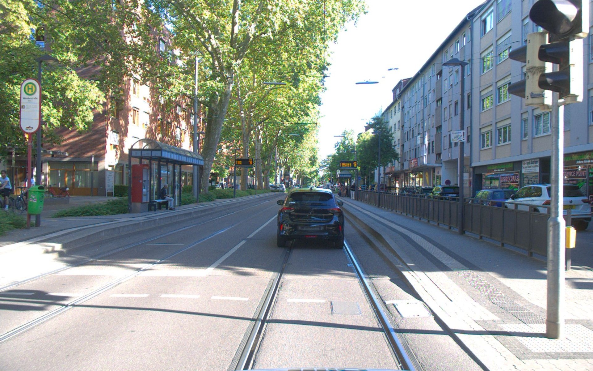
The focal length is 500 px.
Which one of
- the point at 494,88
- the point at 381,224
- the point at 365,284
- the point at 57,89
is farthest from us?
the point at 494,88

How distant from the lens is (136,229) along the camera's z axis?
15.1 m

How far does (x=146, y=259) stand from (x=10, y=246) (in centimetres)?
291

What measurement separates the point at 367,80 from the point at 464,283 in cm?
2782

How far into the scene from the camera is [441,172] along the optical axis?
5229 centimetres

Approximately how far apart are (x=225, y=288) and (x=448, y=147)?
45.2 m

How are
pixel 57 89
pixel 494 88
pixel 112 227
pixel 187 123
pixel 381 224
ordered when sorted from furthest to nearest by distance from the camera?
pixel 187 123, pixel 494 88, pixel 57 89, pixel 381 224, pixel 112 227

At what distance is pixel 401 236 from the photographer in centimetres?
1211

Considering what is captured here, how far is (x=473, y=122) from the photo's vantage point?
40716 millimetres

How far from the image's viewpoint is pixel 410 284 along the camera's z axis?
768 cm

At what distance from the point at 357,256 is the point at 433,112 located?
156ft

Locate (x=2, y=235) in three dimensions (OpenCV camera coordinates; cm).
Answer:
(-703, 118, 1175)

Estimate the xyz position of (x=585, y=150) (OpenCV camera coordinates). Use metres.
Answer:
(13.89, -1.50, 24.36)

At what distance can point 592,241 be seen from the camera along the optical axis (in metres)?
14.4

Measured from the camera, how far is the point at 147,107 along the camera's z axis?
57.6m

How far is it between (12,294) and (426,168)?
56.7 meters

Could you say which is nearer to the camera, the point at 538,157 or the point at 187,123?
the point at 538,157

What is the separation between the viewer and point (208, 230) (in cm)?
1681

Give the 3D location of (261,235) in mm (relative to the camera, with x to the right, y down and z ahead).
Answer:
(-1211, 1511, 15062)

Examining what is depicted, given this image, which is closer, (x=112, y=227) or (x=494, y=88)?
(x=112, y=227)

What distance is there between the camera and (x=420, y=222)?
1723 centimetres

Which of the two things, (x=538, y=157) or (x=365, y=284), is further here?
(x=538, y=157)

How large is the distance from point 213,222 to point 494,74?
2525 centimetres
